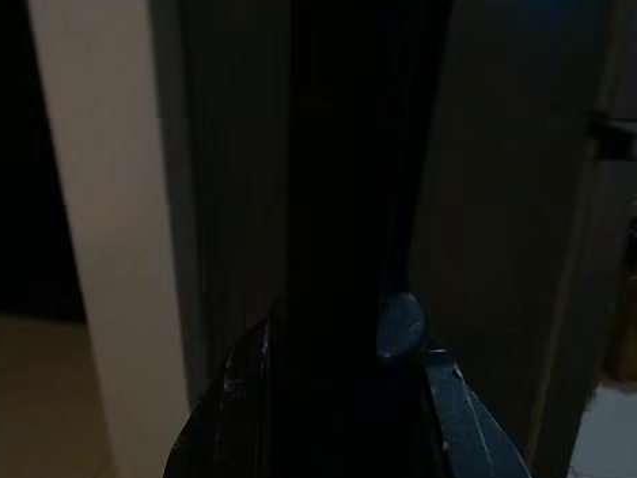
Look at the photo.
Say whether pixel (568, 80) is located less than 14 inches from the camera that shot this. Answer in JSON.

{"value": false}

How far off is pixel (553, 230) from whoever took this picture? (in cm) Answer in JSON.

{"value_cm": 55.2}

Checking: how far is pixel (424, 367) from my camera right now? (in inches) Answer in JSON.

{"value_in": 3.2}

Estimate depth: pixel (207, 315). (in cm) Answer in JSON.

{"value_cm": 65.1}

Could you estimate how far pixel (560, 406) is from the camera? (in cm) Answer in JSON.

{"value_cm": 60.8}

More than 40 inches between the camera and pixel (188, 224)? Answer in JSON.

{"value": false}

